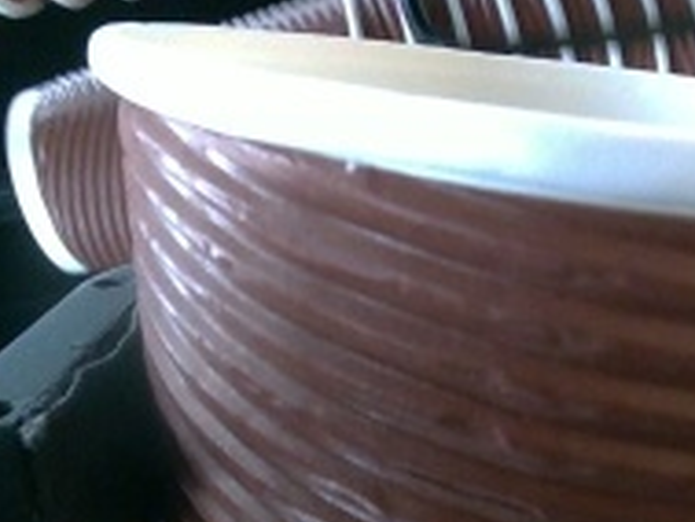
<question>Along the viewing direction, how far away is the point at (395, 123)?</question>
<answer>4.6 cm</answer>
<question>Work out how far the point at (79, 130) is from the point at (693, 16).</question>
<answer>18.3 cm</answer>
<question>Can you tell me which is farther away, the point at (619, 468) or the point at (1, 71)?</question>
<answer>the point at (1, 71)</answer>
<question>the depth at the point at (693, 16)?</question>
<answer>21.7 cm</answer>
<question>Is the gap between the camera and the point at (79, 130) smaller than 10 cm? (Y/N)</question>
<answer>N</answer>
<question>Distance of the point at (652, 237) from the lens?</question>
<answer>4.5 cm</answer>
